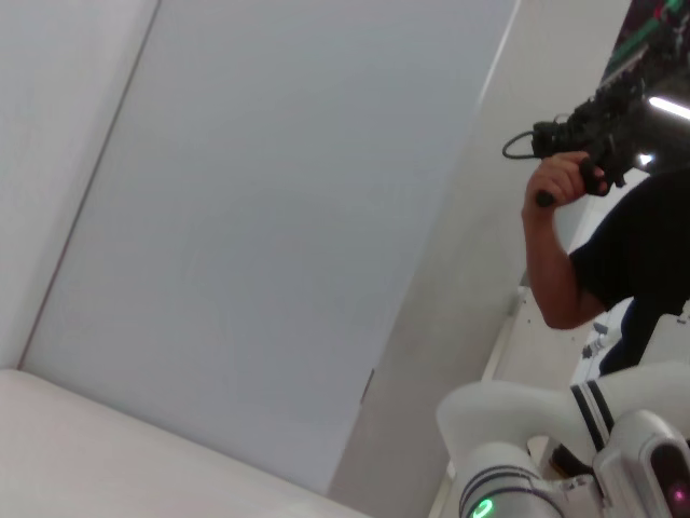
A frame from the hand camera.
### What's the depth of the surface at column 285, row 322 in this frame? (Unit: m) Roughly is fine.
around 0.79 m

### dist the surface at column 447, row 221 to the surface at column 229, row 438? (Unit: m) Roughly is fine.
around 0.66 m

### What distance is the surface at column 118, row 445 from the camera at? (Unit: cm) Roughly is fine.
around 71 cm

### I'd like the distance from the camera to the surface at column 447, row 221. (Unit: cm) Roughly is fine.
around 128 cm

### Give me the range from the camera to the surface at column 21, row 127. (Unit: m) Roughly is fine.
around 0.64 m

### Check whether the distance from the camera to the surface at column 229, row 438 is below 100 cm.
yep

